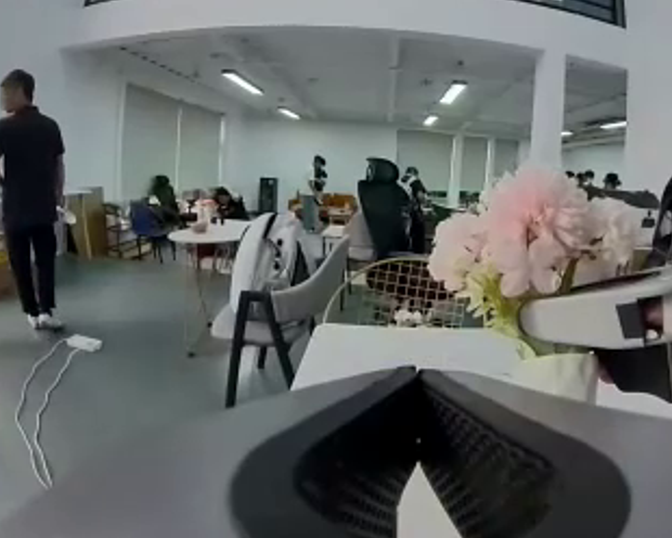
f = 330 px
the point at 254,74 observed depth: 4.47 m
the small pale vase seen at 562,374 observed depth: 0.17 m
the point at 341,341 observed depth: 0.62 m
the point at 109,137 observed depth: 4.01 m
